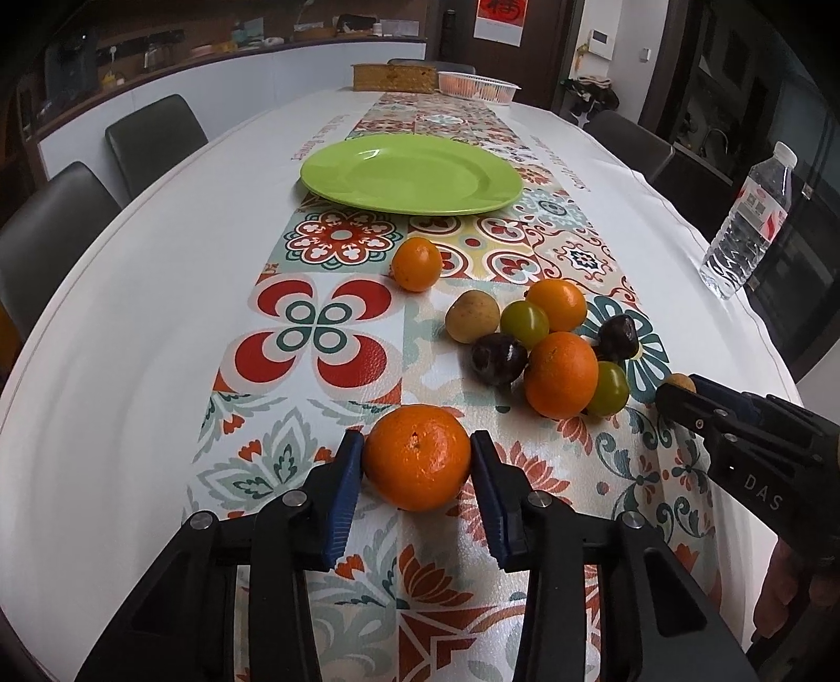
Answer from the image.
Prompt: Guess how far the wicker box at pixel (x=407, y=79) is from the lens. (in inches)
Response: 27.8 inches

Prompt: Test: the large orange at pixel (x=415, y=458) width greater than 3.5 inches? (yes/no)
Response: no

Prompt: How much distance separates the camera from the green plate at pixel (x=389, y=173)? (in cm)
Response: 29.0 centimeters

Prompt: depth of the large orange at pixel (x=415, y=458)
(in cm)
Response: 10.0 centimeters

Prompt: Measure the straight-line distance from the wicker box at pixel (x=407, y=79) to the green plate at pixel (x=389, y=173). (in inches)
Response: 30.4 inches

